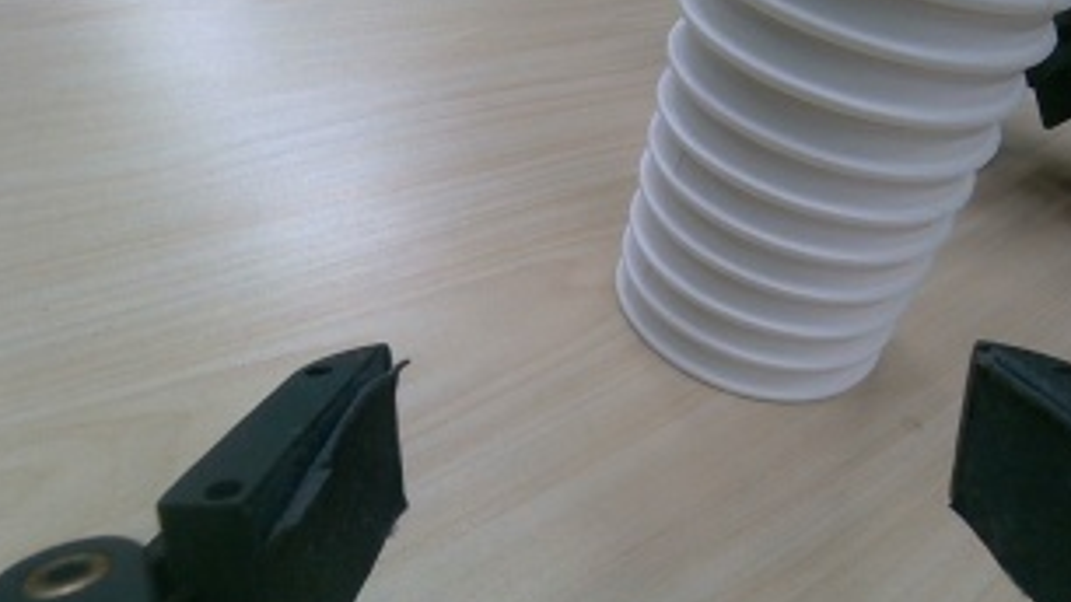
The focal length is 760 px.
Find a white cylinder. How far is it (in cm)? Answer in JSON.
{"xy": [862, 33], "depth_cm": 15.4}
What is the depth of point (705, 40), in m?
0.17
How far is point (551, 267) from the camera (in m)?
0.25
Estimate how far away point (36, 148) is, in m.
0.25
